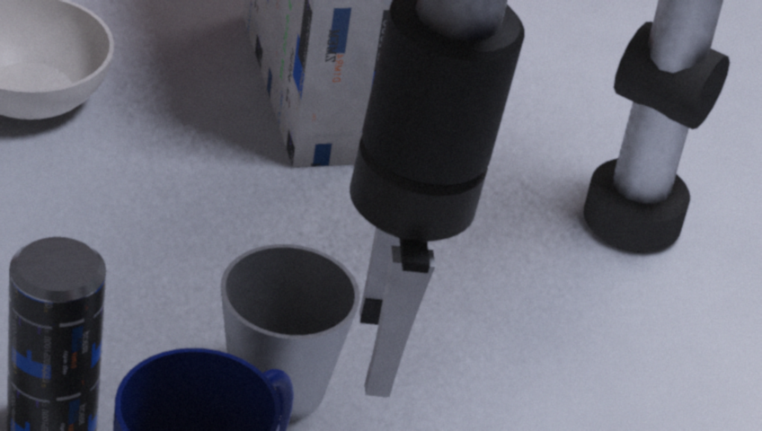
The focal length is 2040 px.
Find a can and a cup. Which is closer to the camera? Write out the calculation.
Can: at (55, 336), depth ≈ 112.5 cm
Cup: at (293, 307), depth ≈ 126.2 cm
Compare the depths: 112.5 < 126.2
Closer: can
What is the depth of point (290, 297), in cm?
125.8
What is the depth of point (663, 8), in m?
1.301
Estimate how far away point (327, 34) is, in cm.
135.9
